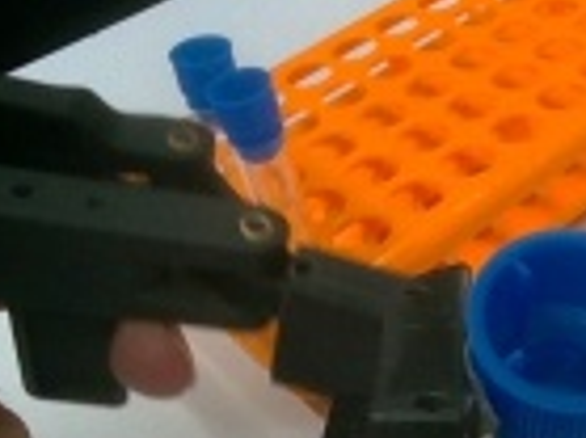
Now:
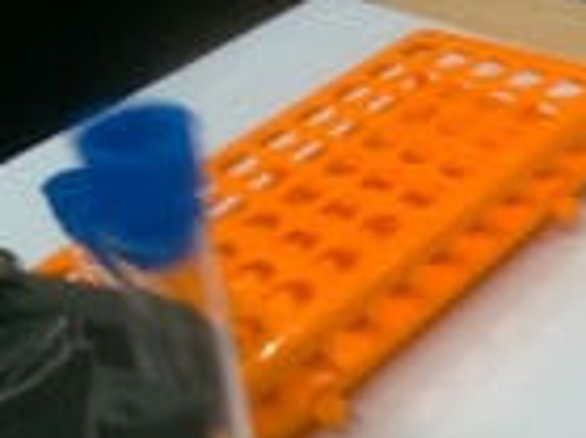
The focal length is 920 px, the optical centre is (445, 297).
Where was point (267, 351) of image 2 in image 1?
[386, 256]
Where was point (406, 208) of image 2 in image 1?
[541, 110]
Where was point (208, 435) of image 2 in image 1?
moved
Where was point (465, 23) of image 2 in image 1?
out of view
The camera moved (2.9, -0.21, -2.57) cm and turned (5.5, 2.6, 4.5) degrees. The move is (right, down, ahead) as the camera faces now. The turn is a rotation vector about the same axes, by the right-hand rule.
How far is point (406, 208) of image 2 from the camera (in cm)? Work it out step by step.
Match in image 1: (541, 110)
Lens distortion: small
Without the rotation = (541, 110) rotated by (-5.5, -2.6, -4.5) degrees = (487, 196)
Parallax in x = 487 - 406 = 81 px
Pixels from centre = 487 - 445 = 42 px
Depth = (focal length * move right - pixels from centre * move ahead) / parallax = (920 * 2.9 - 42 * (-2.57)) / 81 = (2668 - (-107.94)) / 81 = 2775.94 / 81 = 34.3 cm
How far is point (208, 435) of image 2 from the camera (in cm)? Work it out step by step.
Match in image 1: it moved, so can't triangulate
Estimated depth: about 14.3 cm
